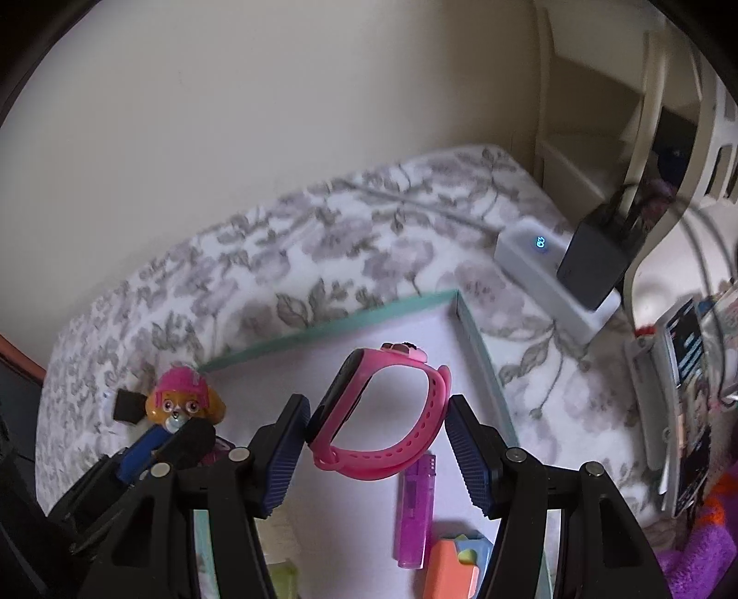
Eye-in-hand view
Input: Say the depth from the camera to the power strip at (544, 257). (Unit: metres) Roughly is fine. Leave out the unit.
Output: 0.19
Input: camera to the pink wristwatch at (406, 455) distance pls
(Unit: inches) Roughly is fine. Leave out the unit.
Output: 4
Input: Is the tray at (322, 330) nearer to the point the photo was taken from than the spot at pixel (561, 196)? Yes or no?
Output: Yes
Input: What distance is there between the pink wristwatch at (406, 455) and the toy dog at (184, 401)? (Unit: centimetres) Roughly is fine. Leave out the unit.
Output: 11
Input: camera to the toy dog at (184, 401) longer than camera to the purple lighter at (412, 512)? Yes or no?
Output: No
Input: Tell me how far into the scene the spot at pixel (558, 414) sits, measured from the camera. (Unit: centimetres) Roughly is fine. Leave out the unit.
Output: 16
